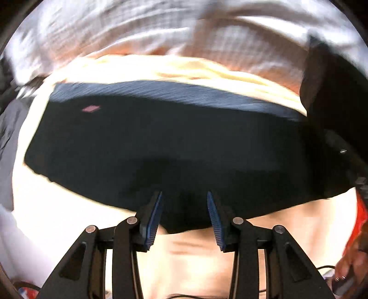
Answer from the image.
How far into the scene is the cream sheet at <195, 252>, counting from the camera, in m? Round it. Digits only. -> 0.17
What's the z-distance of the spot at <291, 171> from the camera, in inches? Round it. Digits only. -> 7
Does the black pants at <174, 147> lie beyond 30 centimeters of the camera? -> no
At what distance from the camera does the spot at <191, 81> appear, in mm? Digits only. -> 241
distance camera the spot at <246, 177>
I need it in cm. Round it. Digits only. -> 18
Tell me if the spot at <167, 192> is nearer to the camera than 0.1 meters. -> no
